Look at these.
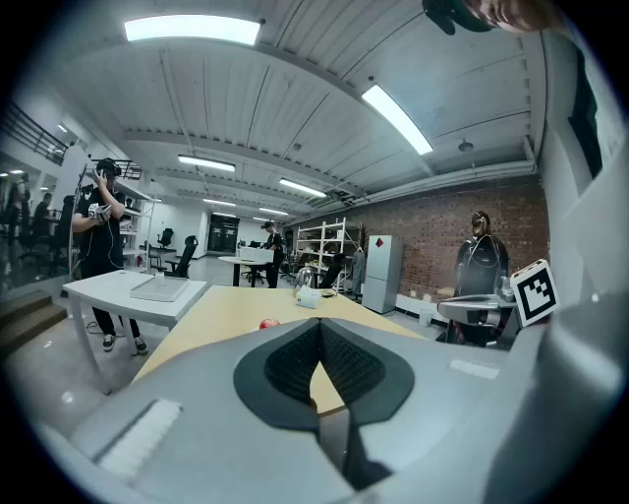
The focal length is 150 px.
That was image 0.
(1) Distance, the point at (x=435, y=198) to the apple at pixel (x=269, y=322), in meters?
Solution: 3.33 m.
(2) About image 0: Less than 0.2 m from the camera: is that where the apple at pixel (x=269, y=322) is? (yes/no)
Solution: No.
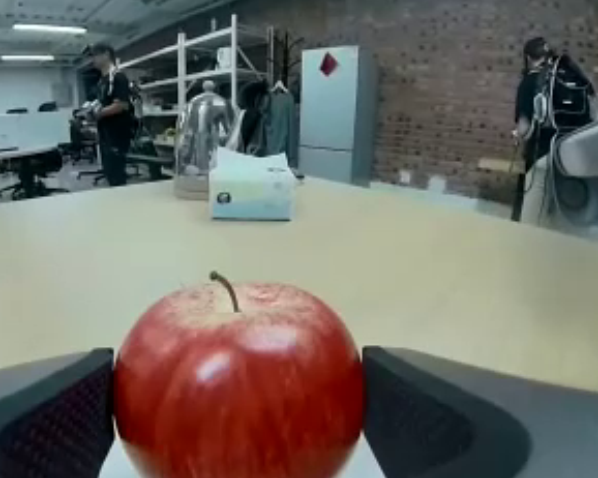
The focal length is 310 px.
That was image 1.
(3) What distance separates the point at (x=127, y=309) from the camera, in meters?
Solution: 0.24 m.
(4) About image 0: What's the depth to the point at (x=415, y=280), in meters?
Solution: 2.61 m.
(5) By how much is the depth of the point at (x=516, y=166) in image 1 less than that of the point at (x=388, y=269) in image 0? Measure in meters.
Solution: 0.81 m.
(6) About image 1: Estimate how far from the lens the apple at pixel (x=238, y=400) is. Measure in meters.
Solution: 0.06 m.
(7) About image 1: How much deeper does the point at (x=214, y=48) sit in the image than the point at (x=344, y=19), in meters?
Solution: 0.59 m.
